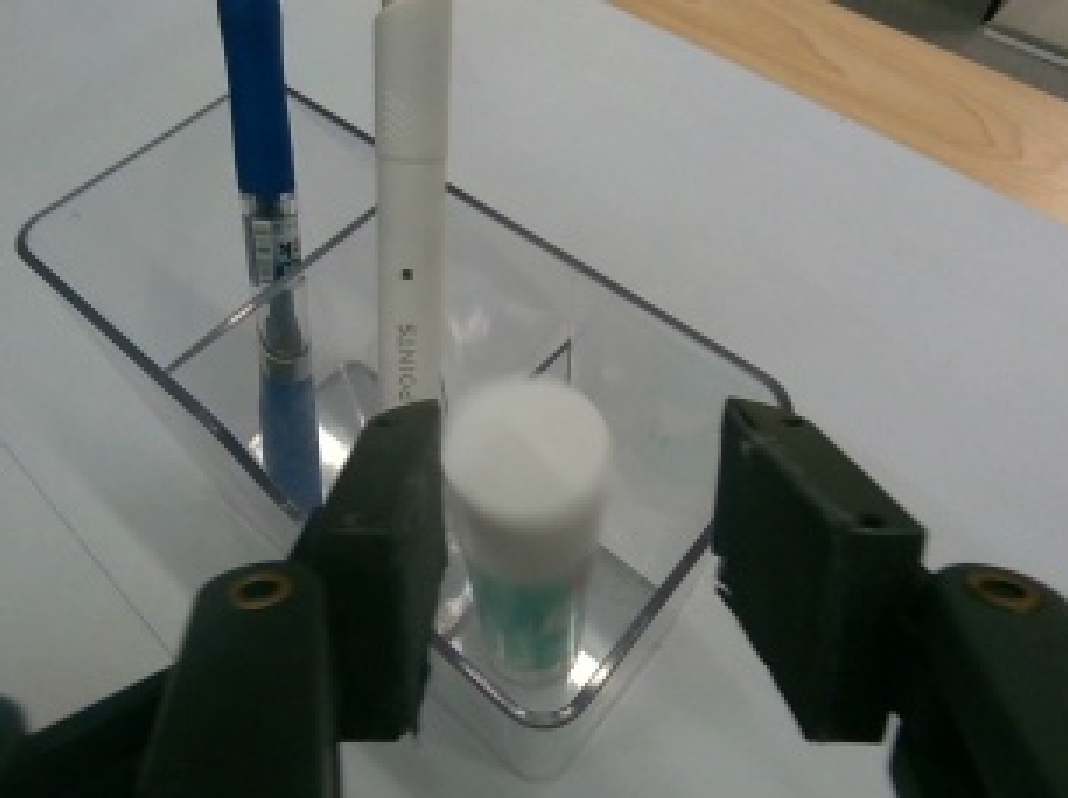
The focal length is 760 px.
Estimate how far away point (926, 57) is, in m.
0.348
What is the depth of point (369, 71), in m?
0.320
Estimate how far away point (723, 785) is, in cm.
17.7
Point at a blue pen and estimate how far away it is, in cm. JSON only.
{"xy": [260, 159], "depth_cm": 15.6}
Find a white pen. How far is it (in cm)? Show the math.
Location: (411, 211)
Edges: (376, 203), (442, 203)
Size in the image = 442 - 376 = 66 px
Real size ≈ 1.2 cm
Distance from the camera = focal length × real size / size in the image = 760 × 1.2 / 66 = 13.8 cm
